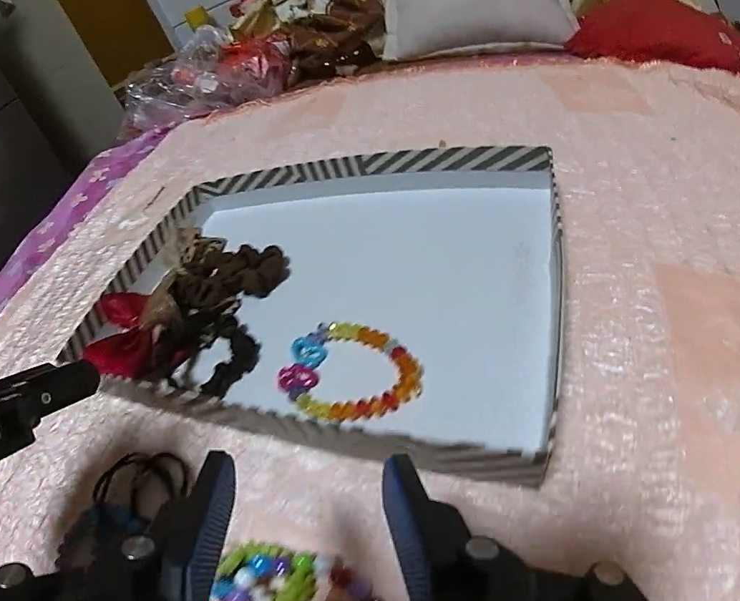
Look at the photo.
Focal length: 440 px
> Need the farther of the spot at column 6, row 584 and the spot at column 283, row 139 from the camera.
the spot at column 283, row 139
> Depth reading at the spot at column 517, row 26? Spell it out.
seventy centimetres
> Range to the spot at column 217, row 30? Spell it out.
ninety-one centimetres
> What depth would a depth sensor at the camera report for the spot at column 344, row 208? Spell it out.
thirty-five centimetres
